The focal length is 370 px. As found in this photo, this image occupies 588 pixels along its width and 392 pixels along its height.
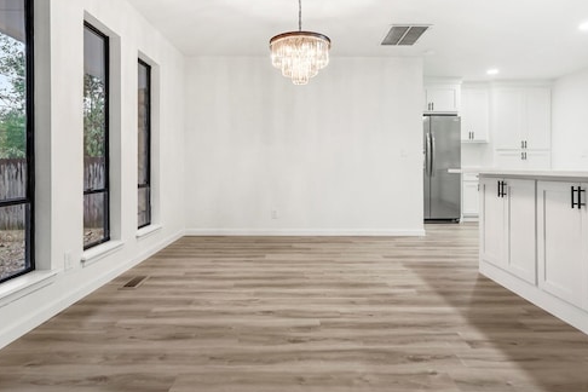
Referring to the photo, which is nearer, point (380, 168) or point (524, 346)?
point (524, 346)

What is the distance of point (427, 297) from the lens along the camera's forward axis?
9.50ft

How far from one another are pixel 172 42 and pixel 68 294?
11.7 ft

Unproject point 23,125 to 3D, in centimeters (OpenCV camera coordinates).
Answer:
(-179, -47, 246)

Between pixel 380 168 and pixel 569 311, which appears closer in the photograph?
pixel 569 311

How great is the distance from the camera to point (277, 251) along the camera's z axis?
4.59 metres

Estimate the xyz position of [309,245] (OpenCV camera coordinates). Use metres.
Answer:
(0.20, 0.64, 4.95)

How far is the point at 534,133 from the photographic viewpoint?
6.98 m

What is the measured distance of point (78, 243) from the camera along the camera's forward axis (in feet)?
9.50

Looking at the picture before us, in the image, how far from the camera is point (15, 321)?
2241mm

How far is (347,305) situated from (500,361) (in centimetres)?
106

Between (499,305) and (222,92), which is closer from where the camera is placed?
(499,305)

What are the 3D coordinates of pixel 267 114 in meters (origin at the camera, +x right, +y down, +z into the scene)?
(-0.39, -1.25, 5.59)

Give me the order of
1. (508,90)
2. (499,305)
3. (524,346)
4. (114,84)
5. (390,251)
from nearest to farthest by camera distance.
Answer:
(524,346) → (499,305) → (114,84) → (390,251) → (508,90)

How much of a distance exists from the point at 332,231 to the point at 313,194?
25.0 inches

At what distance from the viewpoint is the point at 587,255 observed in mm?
2148

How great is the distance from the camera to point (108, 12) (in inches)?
131

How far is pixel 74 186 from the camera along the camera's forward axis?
9.26 feet

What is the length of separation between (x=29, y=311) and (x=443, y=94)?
6.71 m

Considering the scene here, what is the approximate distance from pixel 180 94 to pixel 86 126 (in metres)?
2.35

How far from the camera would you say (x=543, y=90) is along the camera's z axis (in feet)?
22.6

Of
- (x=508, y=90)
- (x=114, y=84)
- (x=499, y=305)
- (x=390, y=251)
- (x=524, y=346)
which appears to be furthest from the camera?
(x=508, y=90)

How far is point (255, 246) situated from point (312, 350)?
290cm
